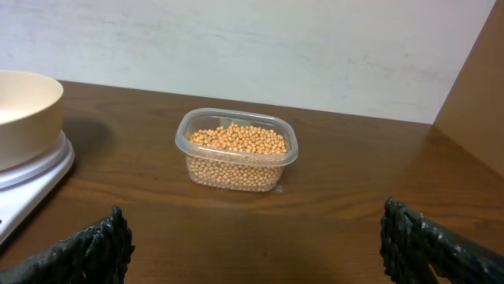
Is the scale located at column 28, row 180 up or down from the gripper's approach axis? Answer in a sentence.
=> To aim directly at the scale located at column 28, row 180, the end effector must shift, in its own frame, down.
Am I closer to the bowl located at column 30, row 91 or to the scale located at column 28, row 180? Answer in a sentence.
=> Comparing the bowl located at column 30, row 91 with the scale, the fingertips are nearer to the scale.
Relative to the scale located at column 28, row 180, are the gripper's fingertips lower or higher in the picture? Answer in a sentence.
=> The gripper's fingertips are lower in the picture.
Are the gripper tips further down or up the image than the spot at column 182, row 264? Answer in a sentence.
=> The gripper tips are further up in the image.
